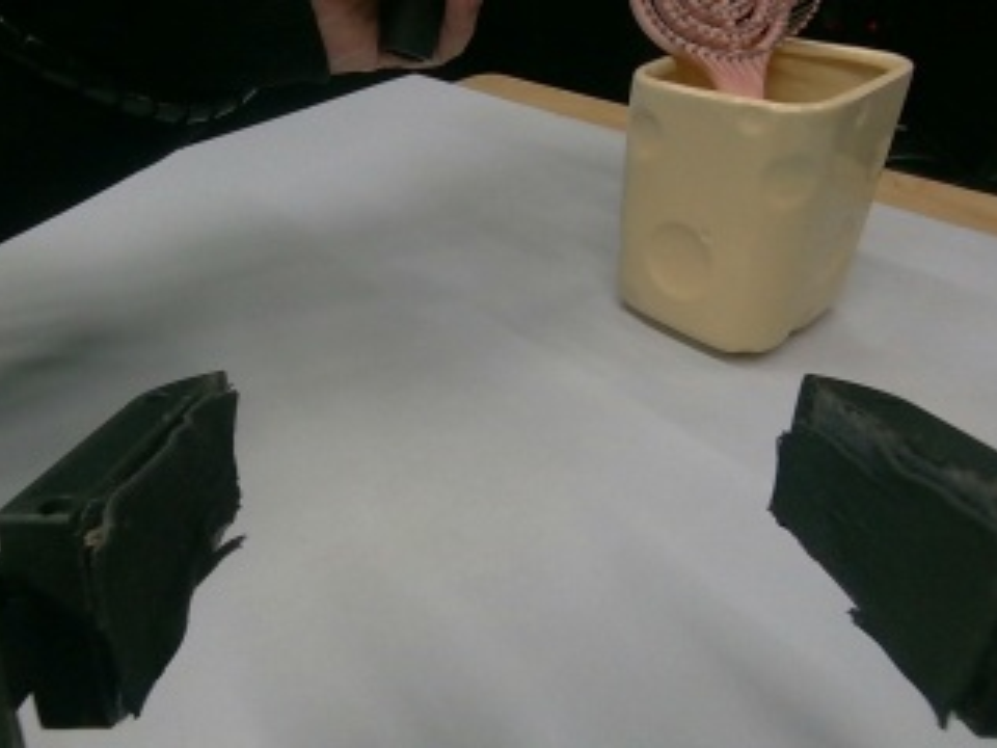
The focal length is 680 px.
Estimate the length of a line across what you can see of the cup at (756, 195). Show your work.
Actual size: about 9.7 cm
Edge pixels: (624, 176), (868, 211)
Size in pixels = sqrt((868 - 624)^2 + (211 - 176)^2) = 246 px
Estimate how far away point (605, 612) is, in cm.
20.6
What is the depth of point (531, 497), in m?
0.243
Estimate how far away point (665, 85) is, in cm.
24.9
